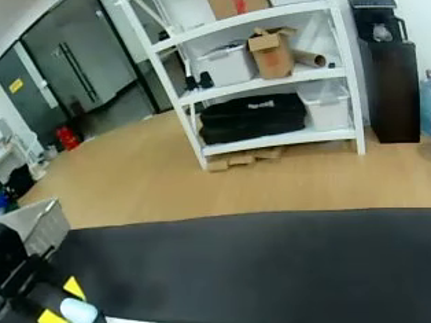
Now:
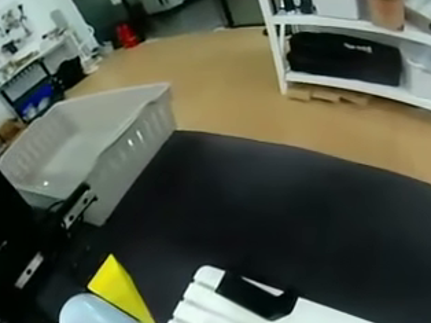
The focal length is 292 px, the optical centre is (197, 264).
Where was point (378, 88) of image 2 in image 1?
[286, 137]
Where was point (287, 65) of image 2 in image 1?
[202, 141]
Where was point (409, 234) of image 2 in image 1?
[206, 259]
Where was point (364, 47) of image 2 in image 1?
[266, 102]
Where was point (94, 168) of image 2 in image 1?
hidden
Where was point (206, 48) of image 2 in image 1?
[137, 139]
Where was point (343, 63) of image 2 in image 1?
[251, 124]
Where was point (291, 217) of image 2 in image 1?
[126, 273]
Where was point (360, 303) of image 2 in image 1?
[161, 316]
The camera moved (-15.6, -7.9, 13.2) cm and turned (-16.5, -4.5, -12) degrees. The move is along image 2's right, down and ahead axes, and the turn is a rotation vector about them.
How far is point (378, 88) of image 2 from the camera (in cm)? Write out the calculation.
Same point in image 1: (286, 137)
Lens distortion: too large to triangulate
Depth ≈ 123.5 cm
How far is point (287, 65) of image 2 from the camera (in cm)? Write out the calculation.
Same point in image 1: (202, 141)
Lens distortion: too large to triangulate
Depth ≈ 150.0 cm
